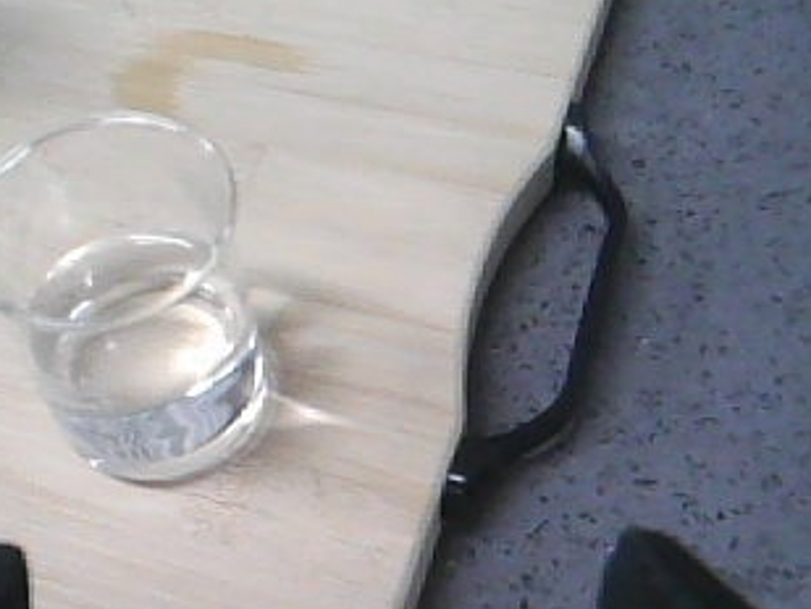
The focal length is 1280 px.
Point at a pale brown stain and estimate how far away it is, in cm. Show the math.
Position in the image: (148, 85)
Endpoints: (116, 93), (273, 39)
Apparent size = sqrt((273 - 116)**2 + (93 - 39)**2) = 166 px
Actual size ~ 4.3 cm
Depth = focal length * actual size / apparent size = 1280 * 4.3 / 166 = 33.2 cm
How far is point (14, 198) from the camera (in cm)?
23.6
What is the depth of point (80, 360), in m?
0.228
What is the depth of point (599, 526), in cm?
26.3
